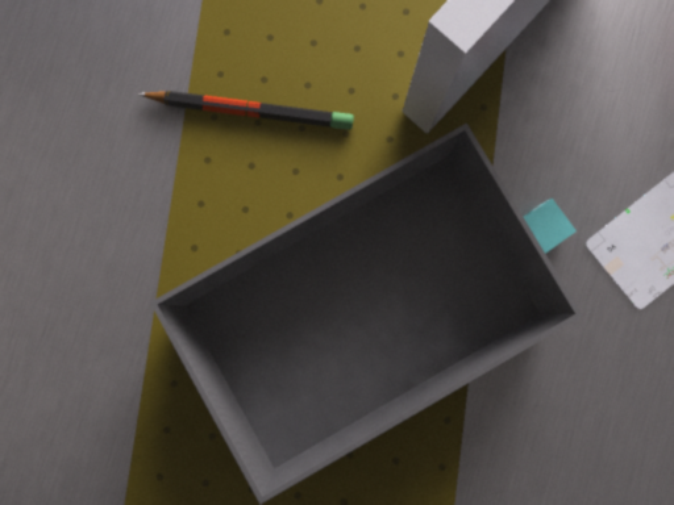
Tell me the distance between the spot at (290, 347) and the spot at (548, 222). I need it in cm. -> 17 cm
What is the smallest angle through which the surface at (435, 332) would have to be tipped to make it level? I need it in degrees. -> 0°
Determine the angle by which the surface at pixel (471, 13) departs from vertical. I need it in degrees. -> 90°
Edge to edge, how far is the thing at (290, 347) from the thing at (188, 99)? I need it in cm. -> 4 cm
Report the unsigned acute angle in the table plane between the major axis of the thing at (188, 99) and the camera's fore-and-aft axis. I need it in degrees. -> 78°
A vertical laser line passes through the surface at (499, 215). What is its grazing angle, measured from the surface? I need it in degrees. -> 0°
